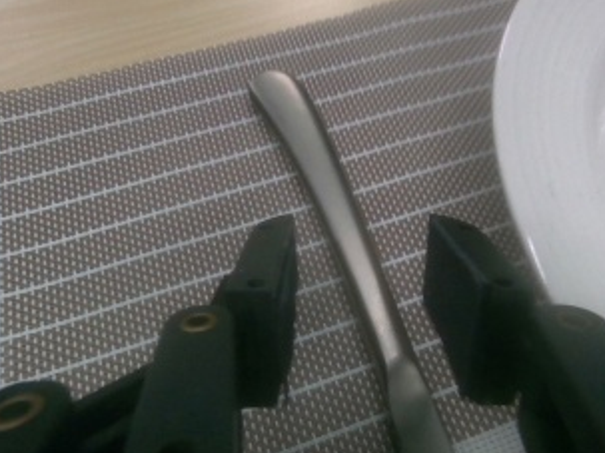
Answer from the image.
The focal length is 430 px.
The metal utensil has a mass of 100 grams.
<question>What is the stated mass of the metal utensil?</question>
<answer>The stated mass of the metal utensil is 100 grams.</answer>
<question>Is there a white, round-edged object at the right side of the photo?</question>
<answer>Yes, a white object with a rounded edge is visible at the right side.</answer>
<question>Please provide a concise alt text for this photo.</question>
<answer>A metal utensil lies on a striped woven mat between two dark gripper fingers, beside a white dish.</answer>
<question>Order the point at (316, 64) and the point at (172, 344) by distance to the camera: which is closest? Answer in a sentence.</question>
<answer>From the camera's viewpoint, the closer of the point at (316, 64) and the point at (172, 344) is the point at (172, 344).</answer>
<question>What's the depth to the point at (112, 112)? Answer in a sentence.</question>
<answer>Measured from the camera, the point at (112, 112) is 15.1 centimeters away.</answer>
<question>How much distance separates the camera from the metal utensil handle at (336, 198)? Answer in a sentence.</question>
<answer>The z-distance from the camera to the metal utensil handle at (336, 198) is 13.2 centimeters.</answer>
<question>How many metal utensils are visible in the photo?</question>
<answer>There is one metal utensil visible.</answer>
